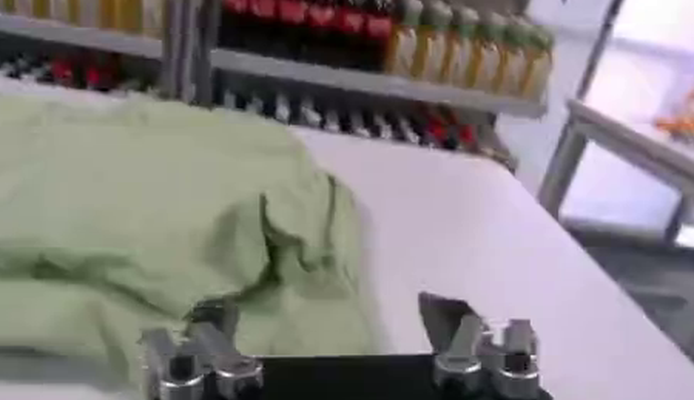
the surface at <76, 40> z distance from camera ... 119 cm.
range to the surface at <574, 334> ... 33 cm.
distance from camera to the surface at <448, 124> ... 150 cm.
